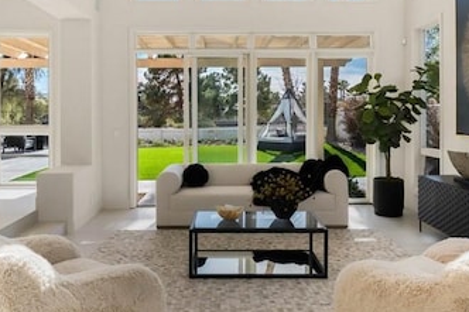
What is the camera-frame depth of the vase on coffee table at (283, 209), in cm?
468.8
